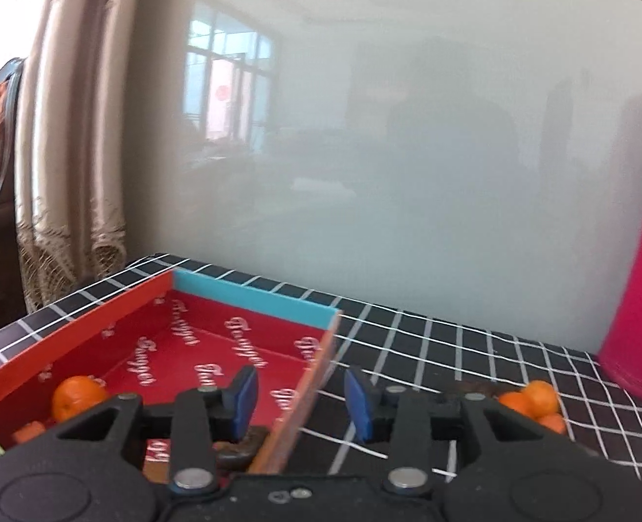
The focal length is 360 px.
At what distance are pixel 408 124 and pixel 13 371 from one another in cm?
46.8

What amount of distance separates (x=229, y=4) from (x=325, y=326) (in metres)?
0.497

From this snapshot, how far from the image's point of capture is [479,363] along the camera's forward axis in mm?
346

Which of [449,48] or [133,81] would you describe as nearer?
[449,48]

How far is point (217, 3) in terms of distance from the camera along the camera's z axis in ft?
1.486

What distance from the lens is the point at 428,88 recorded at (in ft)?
1.337

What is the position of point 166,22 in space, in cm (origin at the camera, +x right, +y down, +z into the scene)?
(-25.3, -41.3, 48.4)

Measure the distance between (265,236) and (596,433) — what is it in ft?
1.590

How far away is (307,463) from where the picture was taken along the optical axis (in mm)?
208

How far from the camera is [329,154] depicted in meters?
0.468

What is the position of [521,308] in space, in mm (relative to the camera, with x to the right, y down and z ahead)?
(269, 59, 432)

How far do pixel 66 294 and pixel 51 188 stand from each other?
18.1 centimetres

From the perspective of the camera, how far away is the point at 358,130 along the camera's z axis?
44.9cm

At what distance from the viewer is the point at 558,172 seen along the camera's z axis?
37.9 centimetres

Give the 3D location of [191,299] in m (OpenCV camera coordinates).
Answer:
(-0.123, 0.036, 0.331)

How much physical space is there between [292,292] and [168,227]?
0.872ft

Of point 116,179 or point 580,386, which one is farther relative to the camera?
point 116,179

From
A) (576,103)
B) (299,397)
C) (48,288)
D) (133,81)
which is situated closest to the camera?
(299,397)

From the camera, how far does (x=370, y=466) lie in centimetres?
21.0

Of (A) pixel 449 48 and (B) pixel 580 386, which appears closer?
(B) pixel 580 386

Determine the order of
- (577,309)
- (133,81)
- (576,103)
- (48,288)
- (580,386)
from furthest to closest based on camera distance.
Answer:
(133,81) → (48,288) → (577,309) → (576,103) → (580,386)

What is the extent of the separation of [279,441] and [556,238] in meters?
0.417

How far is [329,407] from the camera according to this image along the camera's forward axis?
0.265 meters
